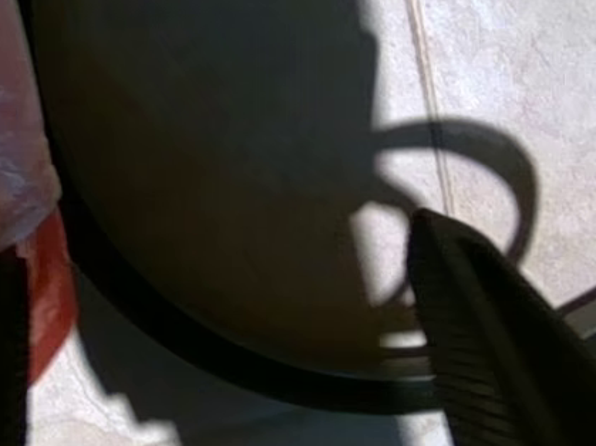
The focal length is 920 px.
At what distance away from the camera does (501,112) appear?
29.3cm

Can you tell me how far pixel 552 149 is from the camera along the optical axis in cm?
30.1

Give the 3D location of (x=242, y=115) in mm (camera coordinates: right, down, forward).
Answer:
(-18, -32, 279)

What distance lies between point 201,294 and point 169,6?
0.09 m

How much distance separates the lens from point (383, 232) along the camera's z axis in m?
0.30

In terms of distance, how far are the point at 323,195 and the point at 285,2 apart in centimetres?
6.1

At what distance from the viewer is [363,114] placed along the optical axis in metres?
0.29

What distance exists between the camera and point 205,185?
0.933ft

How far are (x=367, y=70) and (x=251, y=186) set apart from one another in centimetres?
4.9

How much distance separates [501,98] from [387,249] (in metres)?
0.06

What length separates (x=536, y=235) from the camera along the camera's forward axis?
1.019 ft

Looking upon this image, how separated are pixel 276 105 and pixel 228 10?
3.2 centimetres

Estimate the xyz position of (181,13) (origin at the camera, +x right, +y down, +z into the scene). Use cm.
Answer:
(-3.4, -6.0, 26.6)

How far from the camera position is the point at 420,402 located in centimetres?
30.2

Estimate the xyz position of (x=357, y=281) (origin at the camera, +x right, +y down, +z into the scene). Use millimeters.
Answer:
(18, 19, 305)

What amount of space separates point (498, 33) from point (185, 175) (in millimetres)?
101

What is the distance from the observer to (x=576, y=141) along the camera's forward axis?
0.30 m

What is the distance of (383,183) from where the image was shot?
295mm
